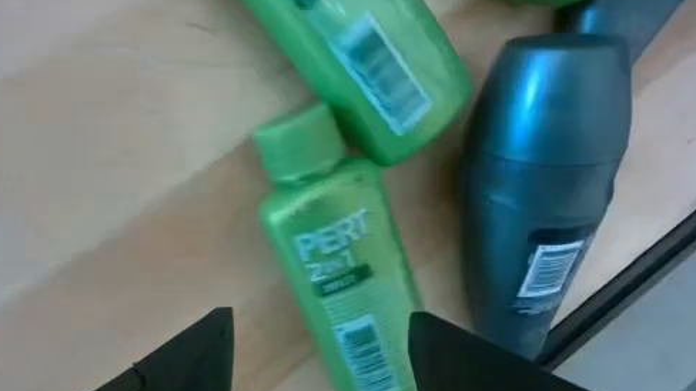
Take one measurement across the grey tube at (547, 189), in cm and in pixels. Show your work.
True size ≈ 4.4 cm
Endpoints: (462, 163), (607, 207)
Size in the image = sqrt((607 - 462)^2 + (207 - 163)^2) = 152 px
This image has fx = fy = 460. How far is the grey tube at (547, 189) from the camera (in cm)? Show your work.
Distance = focal length * true size / size in the image = 460 * 4.4 / 152 = 13.3 cm
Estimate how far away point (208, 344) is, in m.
0.084
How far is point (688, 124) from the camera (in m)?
0.204
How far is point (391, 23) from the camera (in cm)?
11.9
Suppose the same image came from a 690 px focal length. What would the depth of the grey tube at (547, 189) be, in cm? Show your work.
Distance = focal length * true size / size in the image = 690 * 4.4 / 152 = 20.0 cm
